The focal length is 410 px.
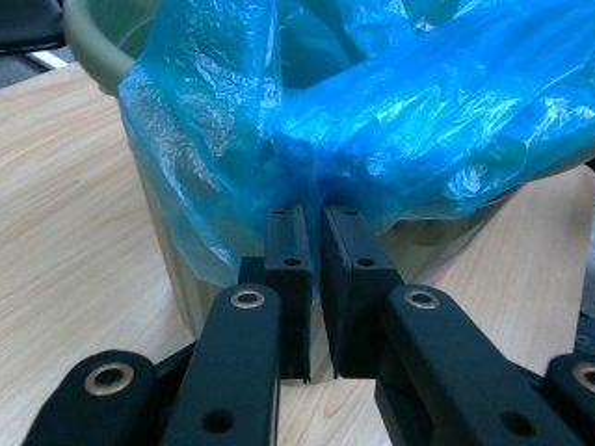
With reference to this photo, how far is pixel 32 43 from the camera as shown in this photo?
91.0 cm

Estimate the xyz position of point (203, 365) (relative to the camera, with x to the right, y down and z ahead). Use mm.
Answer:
(-13, 20, 55)

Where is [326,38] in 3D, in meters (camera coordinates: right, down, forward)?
(0.013, -0.085, 0.186)

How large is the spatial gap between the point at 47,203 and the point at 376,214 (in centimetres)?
31.8

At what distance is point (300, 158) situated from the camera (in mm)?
104

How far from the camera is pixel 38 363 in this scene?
9.41 inches

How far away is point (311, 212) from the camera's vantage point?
4.40 inches

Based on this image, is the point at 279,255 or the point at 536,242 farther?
the point at 536,242

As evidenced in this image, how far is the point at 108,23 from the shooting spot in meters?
0.171

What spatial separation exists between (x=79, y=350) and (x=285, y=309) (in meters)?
0.227

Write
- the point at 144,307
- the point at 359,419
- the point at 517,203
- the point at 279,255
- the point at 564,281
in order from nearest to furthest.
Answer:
the point at 279,255, the point at 359,419, the point at 144,307, the point at 564,281, the point at 517,203

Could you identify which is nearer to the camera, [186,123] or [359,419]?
[186,123]

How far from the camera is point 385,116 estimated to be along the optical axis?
0.106 metres

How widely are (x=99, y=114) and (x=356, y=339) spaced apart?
0.436 metres

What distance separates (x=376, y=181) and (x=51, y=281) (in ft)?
0.880

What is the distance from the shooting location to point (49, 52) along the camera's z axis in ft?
5.202

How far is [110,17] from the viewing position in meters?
0.173
